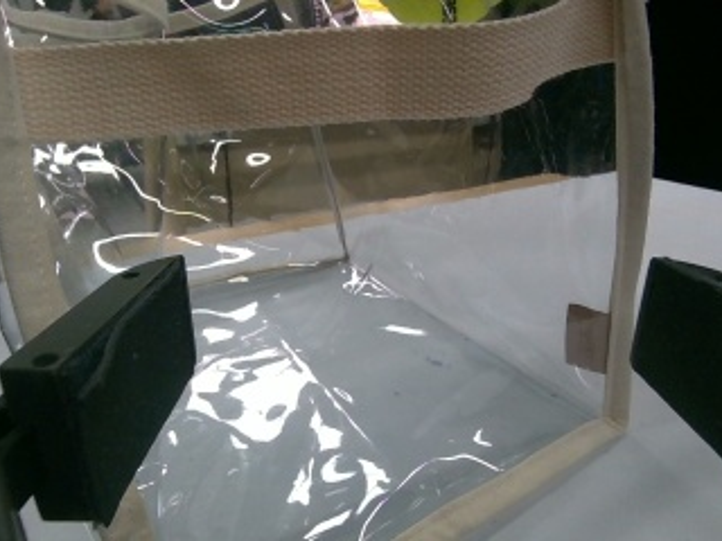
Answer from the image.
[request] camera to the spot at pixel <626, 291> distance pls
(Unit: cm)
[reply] 19.3 cm.
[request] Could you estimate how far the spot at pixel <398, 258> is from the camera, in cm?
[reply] 42.3 cm.
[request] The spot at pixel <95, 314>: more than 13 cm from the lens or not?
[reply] No.
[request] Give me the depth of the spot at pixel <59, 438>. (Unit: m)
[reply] 0.065 m.
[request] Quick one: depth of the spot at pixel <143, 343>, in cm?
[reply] 8.1 cm.
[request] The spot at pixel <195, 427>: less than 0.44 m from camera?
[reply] Yes.
